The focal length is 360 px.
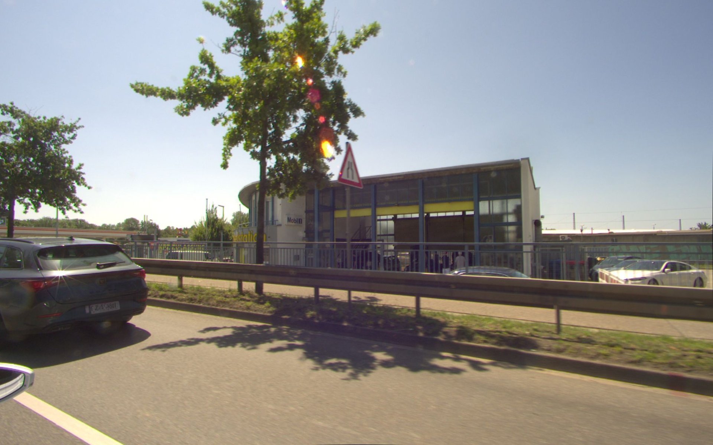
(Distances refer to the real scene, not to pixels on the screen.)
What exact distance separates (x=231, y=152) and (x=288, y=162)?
1.43 m

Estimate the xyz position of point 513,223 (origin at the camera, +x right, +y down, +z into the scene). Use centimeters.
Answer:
(807, -31, 1879)

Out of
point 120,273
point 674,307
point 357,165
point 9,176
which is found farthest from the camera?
point 9,176

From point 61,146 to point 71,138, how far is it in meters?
0.78

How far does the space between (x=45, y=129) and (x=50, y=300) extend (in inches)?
530

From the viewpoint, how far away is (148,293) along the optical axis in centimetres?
549

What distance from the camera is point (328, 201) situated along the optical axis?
26151 millimetres

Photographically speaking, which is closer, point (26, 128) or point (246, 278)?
point (246, 278)

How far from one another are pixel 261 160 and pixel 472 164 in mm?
14160

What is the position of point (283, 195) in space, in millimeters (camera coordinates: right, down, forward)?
(-1782, -798, 8879)

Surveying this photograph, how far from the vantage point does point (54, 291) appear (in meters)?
4.53

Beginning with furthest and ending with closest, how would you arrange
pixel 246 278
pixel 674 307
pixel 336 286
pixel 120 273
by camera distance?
pixel 246 278, pixel 336 286, pixel 120 273, pixel 674 307

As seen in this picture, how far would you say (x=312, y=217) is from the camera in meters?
25.3

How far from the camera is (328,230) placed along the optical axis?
24353mm

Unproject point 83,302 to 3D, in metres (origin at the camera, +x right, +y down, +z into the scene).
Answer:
(-3.50, 0.90, 4.66)

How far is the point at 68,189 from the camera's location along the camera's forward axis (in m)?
14.4

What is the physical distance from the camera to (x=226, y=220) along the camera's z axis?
38695 mm

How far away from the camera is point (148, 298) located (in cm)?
542

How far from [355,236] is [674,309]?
84.5 ft

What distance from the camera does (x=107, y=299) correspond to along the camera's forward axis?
16.1 feet

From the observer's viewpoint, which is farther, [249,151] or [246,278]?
[249,151]

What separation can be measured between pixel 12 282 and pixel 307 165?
4.90 meters

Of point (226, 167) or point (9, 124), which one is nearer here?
point (226, 167)
